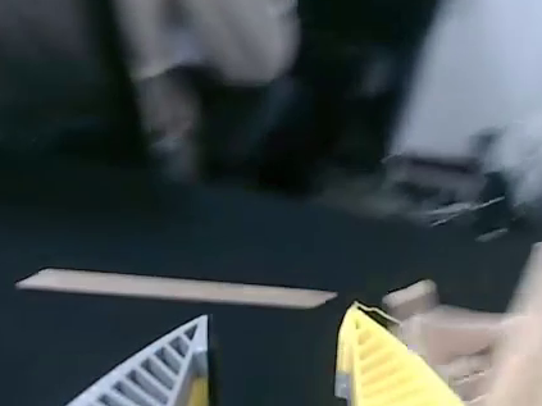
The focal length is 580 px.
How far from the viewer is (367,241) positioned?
47.5 cm

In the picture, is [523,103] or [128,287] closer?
[128,287]

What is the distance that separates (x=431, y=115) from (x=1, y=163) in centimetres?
149.5

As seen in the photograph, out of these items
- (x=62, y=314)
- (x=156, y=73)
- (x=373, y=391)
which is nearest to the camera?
(x=373, y=391)

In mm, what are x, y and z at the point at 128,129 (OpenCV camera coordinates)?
(-147, -76, 602)

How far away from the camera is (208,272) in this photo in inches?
16.34

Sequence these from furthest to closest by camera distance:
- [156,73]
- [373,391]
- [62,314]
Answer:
1. [156,73]
2. [62,314]
3. [373,391]

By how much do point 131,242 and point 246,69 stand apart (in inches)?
14.66

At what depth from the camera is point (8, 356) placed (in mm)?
331

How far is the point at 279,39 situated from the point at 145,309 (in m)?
0.452

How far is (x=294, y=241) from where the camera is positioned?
0.458 m

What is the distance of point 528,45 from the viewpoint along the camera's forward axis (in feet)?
4.788

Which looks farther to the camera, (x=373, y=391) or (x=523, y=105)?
(x=523, y=105)

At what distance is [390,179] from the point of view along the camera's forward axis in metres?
1.697

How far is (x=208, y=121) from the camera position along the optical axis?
0.735 m

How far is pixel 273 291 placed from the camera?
0.411m

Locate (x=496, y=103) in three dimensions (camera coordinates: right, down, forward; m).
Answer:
(0.595, -0.263, 1.581)

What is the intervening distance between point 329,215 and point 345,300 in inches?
3.77

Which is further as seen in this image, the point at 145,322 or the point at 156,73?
the point at 156,73

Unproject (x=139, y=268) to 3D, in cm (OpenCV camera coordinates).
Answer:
(-9.3, 4.6, 40.5)

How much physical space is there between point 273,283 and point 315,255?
0.050 m

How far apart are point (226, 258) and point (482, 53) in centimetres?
138.0

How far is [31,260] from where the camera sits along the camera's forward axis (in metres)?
0.393
